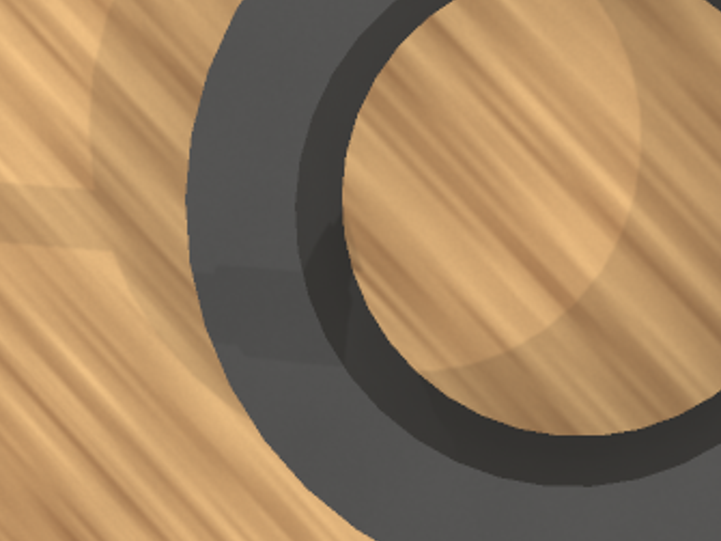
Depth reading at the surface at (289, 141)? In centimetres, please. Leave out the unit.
15

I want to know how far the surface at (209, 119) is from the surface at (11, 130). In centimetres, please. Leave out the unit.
5

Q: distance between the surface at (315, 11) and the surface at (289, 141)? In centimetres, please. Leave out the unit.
2

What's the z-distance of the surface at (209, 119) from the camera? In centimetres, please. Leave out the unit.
15

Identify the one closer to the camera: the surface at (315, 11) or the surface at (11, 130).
surface at (315, 11)

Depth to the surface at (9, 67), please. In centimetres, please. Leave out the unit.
19

